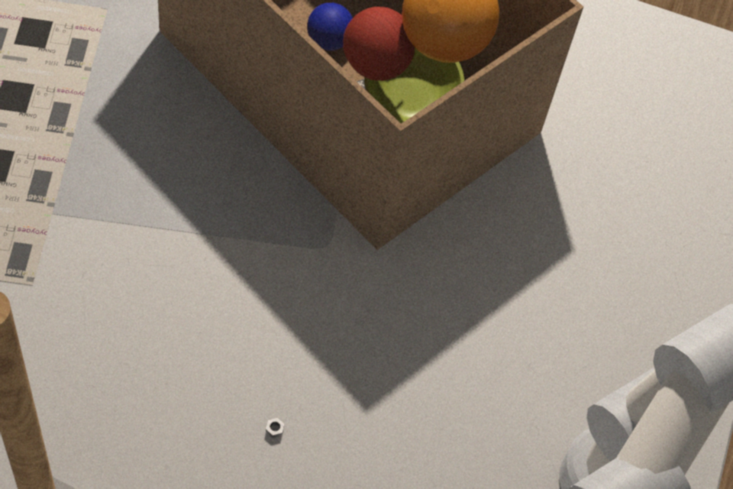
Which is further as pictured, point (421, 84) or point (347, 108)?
point (421, 84)

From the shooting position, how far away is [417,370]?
1.126m

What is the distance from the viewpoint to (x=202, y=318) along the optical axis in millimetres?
1132

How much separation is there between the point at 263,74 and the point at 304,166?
9.0 cm

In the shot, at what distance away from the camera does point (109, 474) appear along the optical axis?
105.5cm

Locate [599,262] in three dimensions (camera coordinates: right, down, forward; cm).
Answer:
(19.9, 1.5, 119.7)

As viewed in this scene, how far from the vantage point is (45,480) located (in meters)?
0.862

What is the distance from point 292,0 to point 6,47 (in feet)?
0.868

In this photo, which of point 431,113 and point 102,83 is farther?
point 102,83

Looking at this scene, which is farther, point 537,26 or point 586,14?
point 586,14

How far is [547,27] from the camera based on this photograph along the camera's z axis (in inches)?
43.48

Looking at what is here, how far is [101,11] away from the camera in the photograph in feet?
4.226

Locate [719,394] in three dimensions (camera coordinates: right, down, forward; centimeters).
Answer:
(21.3, 9.1, 84.7)

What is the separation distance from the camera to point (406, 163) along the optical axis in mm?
1091

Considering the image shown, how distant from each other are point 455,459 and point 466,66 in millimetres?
388

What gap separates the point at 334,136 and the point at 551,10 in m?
0.207

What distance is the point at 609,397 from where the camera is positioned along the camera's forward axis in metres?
0.979
